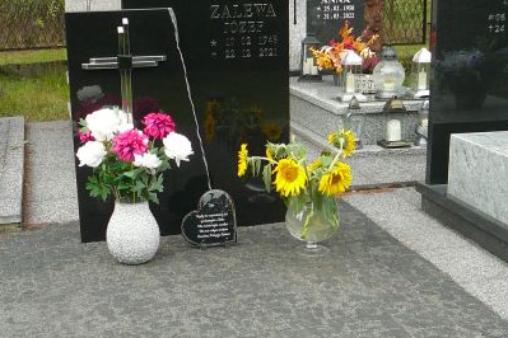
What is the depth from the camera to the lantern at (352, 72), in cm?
485.0
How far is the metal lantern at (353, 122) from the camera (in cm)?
470.0
